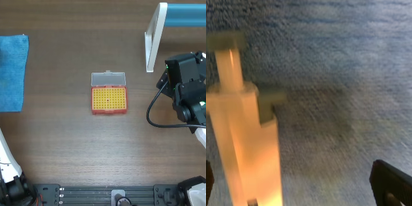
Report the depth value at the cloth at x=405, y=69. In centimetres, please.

It's about 10 cm away.

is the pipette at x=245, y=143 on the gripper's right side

no

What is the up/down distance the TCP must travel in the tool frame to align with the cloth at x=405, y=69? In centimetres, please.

It's 5 cm up.

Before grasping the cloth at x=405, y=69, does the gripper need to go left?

no

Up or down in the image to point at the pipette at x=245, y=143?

Up, as the camera sees it.

